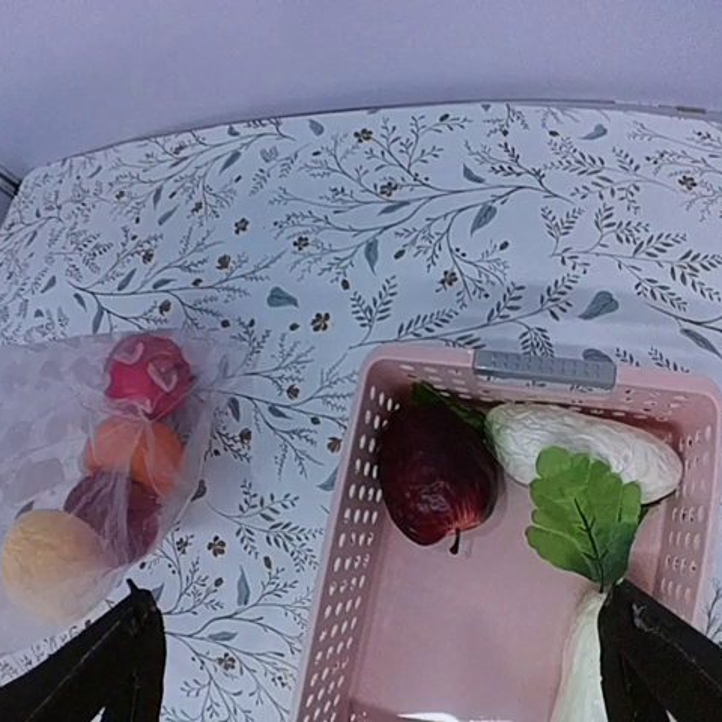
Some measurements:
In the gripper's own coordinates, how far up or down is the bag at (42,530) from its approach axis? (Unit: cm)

Down: 11 cm

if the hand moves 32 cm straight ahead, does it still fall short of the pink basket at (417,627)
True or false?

False

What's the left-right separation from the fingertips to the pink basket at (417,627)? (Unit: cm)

Right: 3 cm

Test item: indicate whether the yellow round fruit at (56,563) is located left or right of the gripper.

Left

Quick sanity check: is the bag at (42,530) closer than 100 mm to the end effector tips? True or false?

False

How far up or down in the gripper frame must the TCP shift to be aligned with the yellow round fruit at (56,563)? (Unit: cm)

Down: 13 cm

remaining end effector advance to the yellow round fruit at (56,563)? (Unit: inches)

Approx. 4 in

